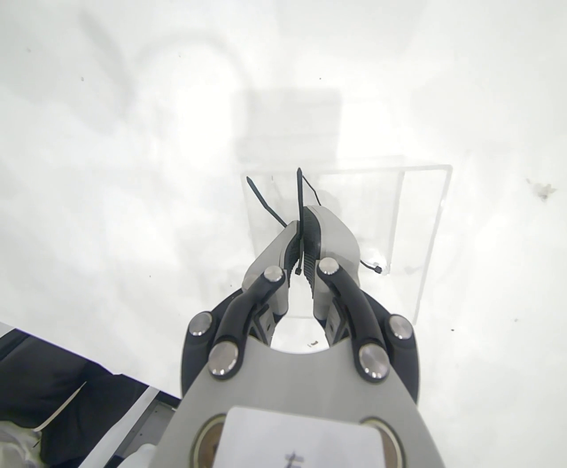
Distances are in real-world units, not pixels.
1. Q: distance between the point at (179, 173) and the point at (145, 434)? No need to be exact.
The straight-line distance between the point at (179, 173) and the point at (145, 434) is 68cm.
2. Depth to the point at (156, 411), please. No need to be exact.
The point at (156, 411) has a depth from the camera of 51cm.
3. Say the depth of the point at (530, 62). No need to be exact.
The range from the camera to the point at (530, 62) is 10cm.
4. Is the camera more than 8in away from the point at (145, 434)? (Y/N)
Y.
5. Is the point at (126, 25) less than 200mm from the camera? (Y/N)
Y.
